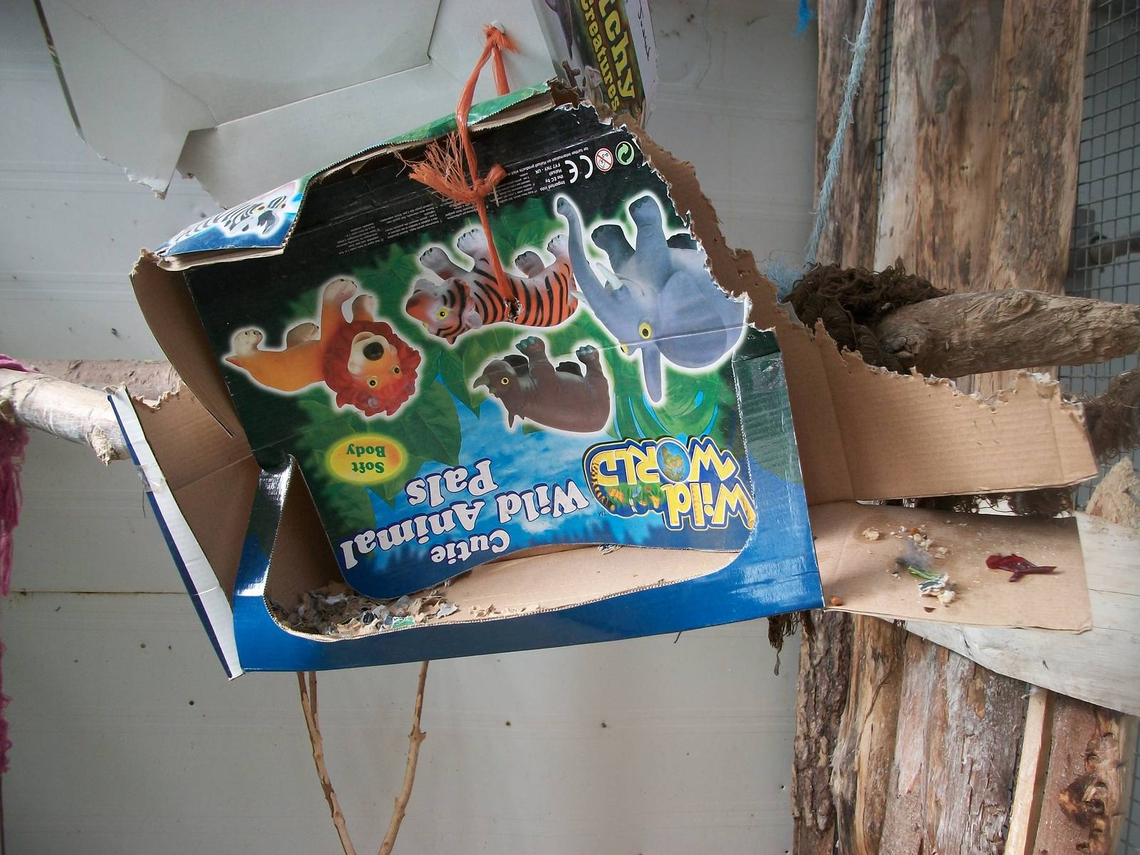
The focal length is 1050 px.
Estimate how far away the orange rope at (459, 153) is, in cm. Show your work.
Edges: (504, 31), (501, 296)
Physical span ≈ 20.9 cm
Span in the image = sqrt((504 - 501)^2 + (296 - 31)^2) = 265 px
Distance from the camera = focal length * physical span / span in the image = 1050 * 20.9 / 265 = 82.8 cm
